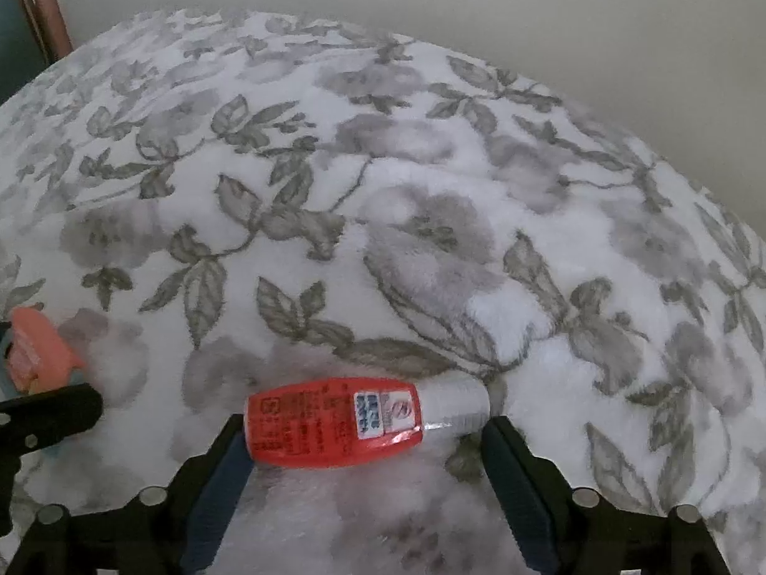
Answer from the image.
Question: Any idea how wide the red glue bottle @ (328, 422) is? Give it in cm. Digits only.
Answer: 2.4

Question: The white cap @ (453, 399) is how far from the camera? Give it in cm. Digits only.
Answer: 11.8

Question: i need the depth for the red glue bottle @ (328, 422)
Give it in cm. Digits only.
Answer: 10.2

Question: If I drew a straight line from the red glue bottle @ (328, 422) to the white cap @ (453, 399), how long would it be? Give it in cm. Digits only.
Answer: 4.1

